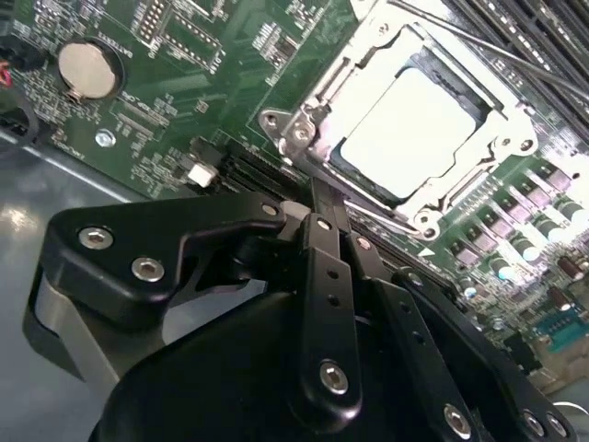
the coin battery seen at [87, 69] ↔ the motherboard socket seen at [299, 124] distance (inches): 3.2
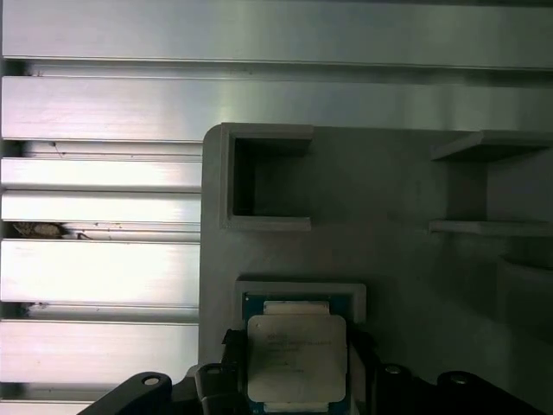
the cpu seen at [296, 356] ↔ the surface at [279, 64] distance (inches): 5.3
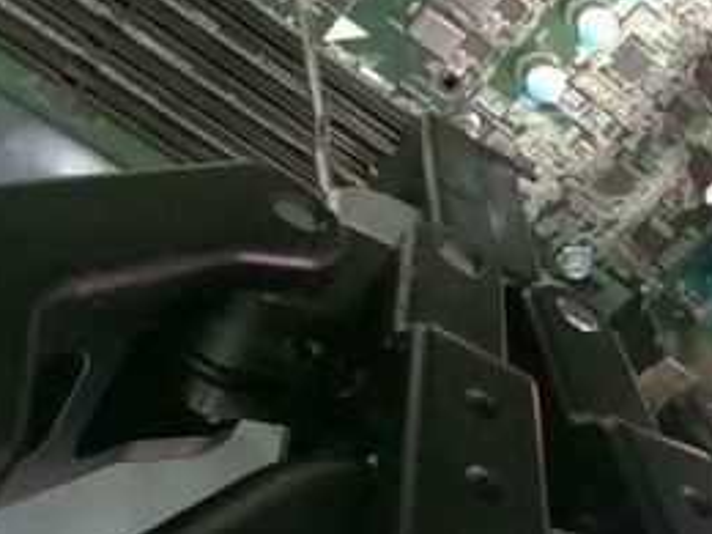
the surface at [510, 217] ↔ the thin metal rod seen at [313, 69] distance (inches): 3.3
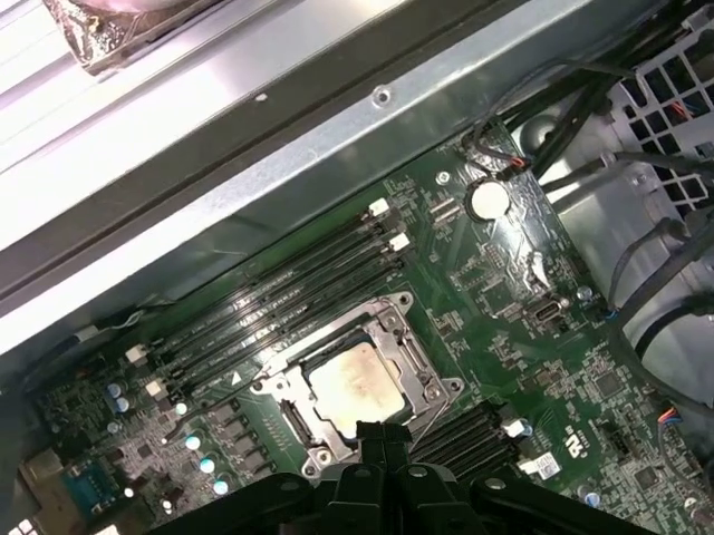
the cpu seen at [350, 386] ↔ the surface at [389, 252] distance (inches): 3.0
